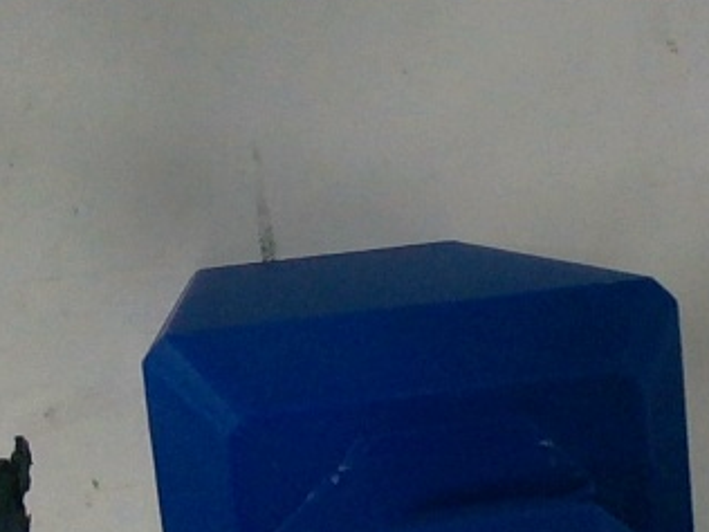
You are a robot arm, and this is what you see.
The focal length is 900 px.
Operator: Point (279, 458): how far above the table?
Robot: It's 7.6 centimetres up.
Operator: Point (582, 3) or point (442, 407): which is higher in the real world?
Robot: It's point (442, 407).
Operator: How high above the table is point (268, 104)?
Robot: Its height is 0.0 centimetres.
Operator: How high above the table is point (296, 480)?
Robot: Its height is 7.7 centimetres.
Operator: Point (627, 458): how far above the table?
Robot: Its height is 7.8 centimetres.
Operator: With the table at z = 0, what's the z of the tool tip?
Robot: The drop is 4.5 centimetres.
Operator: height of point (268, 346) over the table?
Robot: It's 7.0 centimetres up.
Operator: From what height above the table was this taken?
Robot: It's 14.3 centimetres up.
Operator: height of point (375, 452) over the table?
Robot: It's 7.8 centimetres up.
